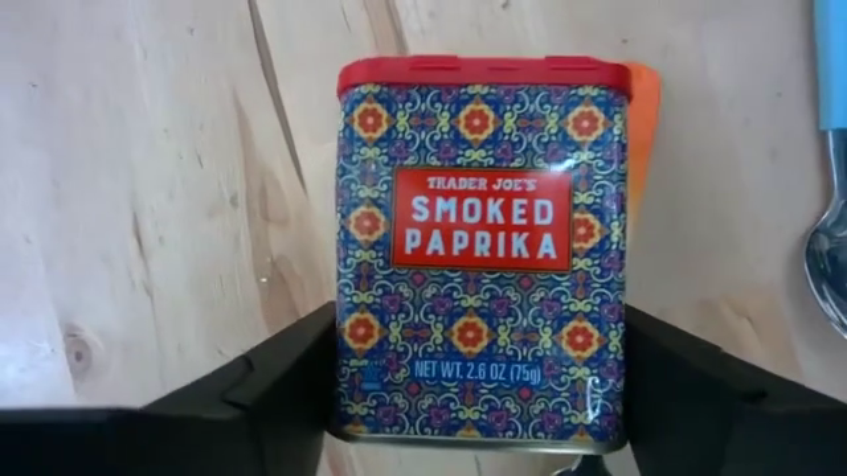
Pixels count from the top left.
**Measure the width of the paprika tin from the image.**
2.3in

